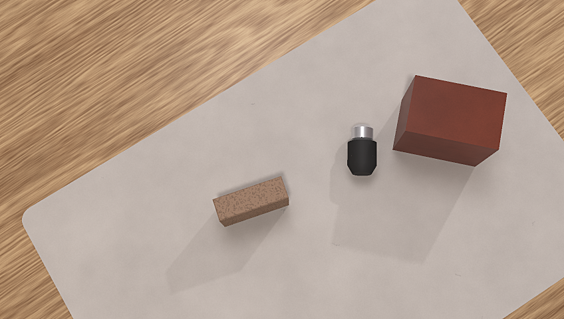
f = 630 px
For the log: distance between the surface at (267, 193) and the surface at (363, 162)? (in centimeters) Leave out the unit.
8.1

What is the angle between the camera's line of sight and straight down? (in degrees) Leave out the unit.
12

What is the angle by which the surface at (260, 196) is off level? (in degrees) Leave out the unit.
0

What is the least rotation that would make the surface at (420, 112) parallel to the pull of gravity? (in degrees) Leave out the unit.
90

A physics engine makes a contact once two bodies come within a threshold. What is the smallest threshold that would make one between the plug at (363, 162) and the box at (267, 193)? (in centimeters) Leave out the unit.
5.4

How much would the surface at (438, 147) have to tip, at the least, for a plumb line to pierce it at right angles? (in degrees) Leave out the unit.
90

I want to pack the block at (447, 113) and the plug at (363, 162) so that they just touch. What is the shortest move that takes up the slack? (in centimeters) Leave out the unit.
1.4

